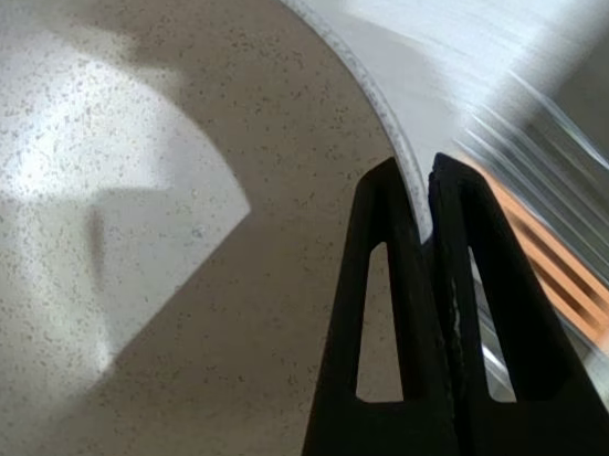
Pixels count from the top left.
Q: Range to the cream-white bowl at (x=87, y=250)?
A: ~18.6 cm
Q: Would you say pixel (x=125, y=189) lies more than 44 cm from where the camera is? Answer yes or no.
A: no
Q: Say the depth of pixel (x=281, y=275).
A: ~17.5 cm
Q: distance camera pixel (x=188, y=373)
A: ~18.2 cm
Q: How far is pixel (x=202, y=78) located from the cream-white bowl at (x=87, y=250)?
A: ~5.4 cm
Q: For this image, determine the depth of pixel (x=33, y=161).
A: ~18.2 cm
